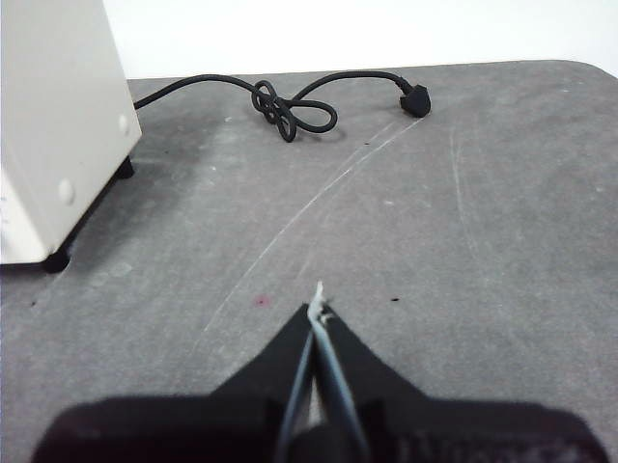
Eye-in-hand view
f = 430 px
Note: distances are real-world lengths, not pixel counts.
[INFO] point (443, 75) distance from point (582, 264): 438 millimetres
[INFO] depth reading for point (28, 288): 309 millimetres
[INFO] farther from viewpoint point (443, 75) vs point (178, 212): point (443, 75)
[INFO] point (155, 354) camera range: 259 millimetres
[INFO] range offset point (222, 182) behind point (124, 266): 100 millimetres
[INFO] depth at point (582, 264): 308 millimetres
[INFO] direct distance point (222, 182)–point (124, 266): 134 millimetres
